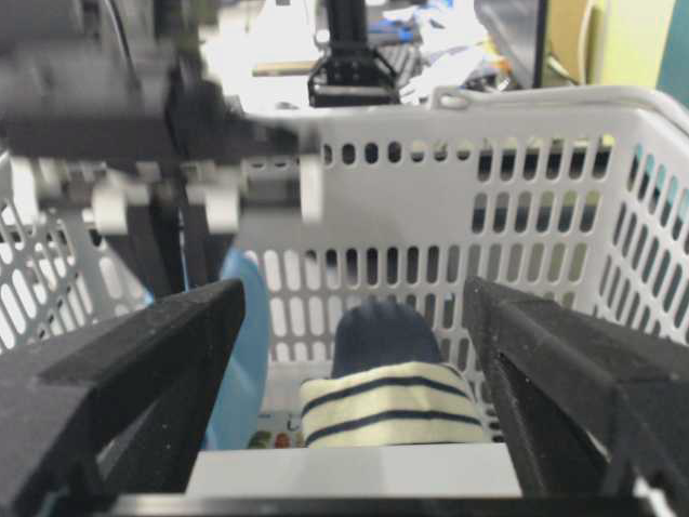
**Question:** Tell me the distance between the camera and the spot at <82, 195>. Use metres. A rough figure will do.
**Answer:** 0.28

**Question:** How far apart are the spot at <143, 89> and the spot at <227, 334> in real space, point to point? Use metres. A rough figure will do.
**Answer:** 0.13

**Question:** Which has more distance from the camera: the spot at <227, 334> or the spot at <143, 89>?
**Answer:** spot at <143, 89>

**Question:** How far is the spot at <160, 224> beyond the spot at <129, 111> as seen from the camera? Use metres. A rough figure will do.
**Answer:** 0.05

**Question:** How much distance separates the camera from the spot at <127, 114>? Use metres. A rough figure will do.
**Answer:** 0.25

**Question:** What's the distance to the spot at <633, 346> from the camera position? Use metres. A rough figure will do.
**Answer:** 0.10

